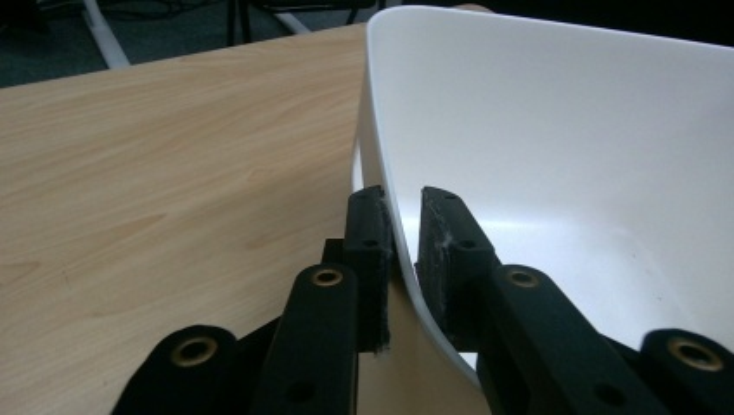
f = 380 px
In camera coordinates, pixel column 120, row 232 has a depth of 0.243 m.
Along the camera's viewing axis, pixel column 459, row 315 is 0.078 m out.
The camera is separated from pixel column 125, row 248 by 0.236 m.
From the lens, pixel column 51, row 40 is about 1.364 m away.
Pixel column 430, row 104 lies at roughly 0.201 m from the camera.
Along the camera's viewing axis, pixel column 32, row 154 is 0.275 m out.
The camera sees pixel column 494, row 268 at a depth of 0.073 m.
